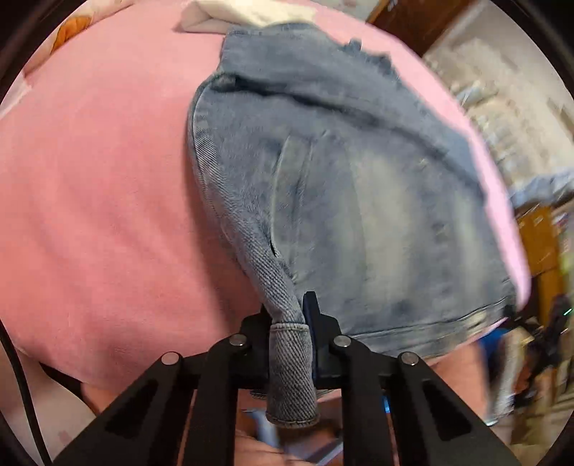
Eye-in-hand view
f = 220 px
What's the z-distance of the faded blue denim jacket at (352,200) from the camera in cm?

~16.4 centimeters

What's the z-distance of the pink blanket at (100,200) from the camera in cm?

~9.8 centimeters

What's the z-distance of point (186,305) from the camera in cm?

~10.8 centimeters

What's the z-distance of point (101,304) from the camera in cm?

~8.2 centimeters

